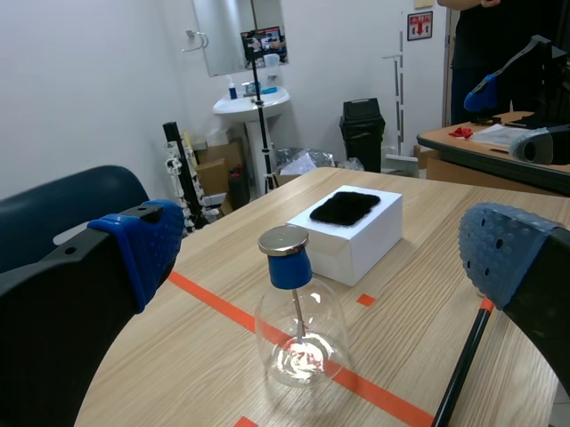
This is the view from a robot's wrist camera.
Could you estimate how far the spot at pixel (225, 142) is from the camera in cm? Leave out the unit.
Answer: 269.8
How much depth separates the spot at pixel (107, 373) from the spot at pixel (263, 222) in cm? Leave out the unit.
Answer: 30.1
Checking: how far is the spot at pixel (29, 237) from my camera right now in cm? Leave out the unit.
Answer: 87.1
Out of the spot at pixel (92, 188) and the spot at pixel (345, 222), which one is the farther away?
Answer: spot at pixel (92, 188)
Range to the spot at pixel (19, 52) in cm? Leave out the unit.
Answer: 141.8
